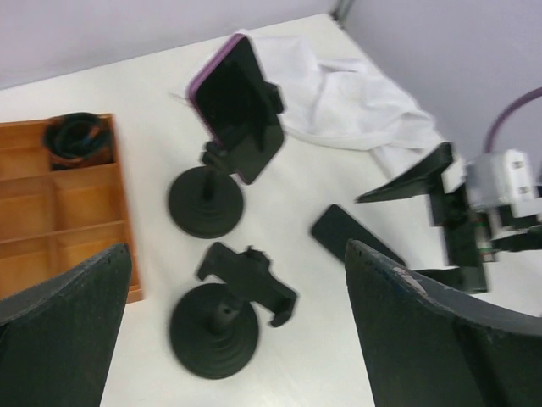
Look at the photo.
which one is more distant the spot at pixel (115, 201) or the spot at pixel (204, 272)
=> The spot at pixel (115, 201).
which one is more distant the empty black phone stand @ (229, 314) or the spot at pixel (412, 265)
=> The spot at pixel (412, 265).
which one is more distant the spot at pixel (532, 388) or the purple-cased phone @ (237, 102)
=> The purple-cased phone @ (237, 102).
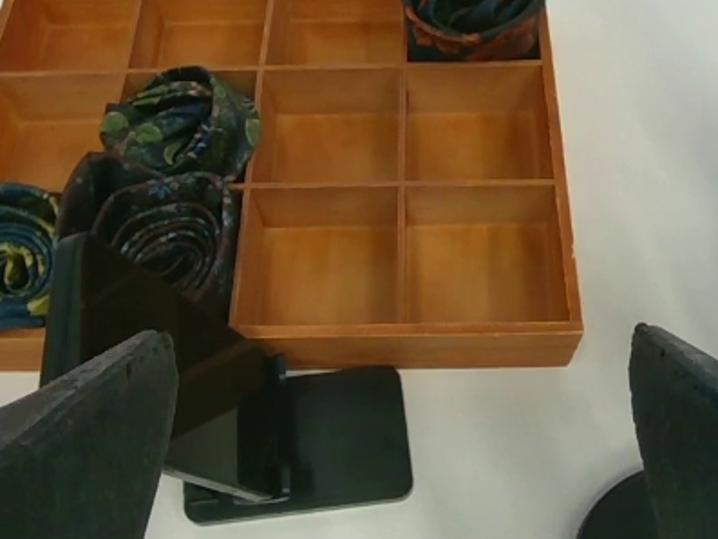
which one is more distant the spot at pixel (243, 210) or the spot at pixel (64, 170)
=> The spot at pixel (64, 170).
